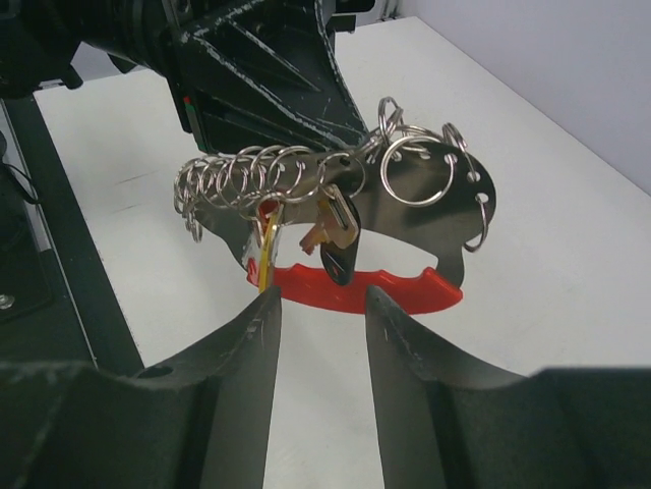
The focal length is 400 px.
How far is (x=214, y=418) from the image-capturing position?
0.06m

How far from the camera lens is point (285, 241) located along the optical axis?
1.462 feet

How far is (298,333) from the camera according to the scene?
38.7 centimetres

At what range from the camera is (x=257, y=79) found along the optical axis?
164mm

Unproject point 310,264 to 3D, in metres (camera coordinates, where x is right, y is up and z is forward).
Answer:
(-0.017, -0.016, 0.432)

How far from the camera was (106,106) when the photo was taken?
0.54 metres

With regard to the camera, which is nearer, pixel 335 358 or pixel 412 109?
pixel 335 358

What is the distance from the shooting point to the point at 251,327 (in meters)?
0.10

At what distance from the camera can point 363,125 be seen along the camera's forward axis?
152 millimetres

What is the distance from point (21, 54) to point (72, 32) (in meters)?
0.03

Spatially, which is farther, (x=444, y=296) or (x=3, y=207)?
(x=3, y=207)

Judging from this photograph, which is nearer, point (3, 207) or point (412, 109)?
point (3, 207)

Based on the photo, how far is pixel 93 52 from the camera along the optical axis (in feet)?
1.97

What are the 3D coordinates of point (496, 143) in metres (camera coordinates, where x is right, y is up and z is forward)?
(0.261, 0.163, 0.606)

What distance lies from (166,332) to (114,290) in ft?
0.23

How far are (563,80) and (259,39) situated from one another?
628mm
